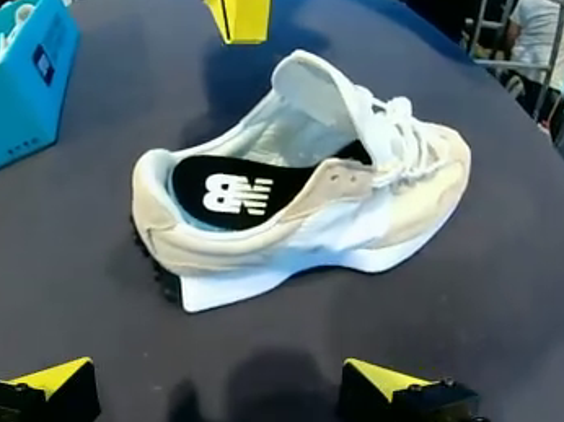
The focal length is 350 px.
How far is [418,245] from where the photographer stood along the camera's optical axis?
0.267 meters

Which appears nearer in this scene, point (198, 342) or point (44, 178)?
point (198, 342)

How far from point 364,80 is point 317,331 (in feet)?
1.047

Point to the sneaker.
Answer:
(305, 186)

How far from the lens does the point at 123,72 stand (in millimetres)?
451

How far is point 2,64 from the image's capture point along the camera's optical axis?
0.257m

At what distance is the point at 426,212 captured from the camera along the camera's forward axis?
0.248 meters

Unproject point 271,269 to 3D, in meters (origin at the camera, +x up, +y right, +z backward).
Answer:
(-0.041, -0.007, -0.240)

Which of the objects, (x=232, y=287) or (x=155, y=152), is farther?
(x=232, y=287)

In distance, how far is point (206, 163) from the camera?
0.721 ft

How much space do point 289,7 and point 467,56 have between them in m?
0.321

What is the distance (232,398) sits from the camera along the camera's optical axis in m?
0.219

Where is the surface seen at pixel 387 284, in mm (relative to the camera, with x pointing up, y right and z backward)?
(-58, 87, -268)

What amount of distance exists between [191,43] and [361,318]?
462 millimetres

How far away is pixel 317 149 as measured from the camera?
0.261 metres

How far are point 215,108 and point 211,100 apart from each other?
1.8 cm

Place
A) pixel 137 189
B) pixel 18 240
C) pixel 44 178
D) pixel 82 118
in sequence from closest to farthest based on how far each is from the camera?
pixel 137 189 → pixel 18 240 → pixel 44 178 → pixel 82 118

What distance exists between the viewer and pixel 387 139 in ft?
0.660
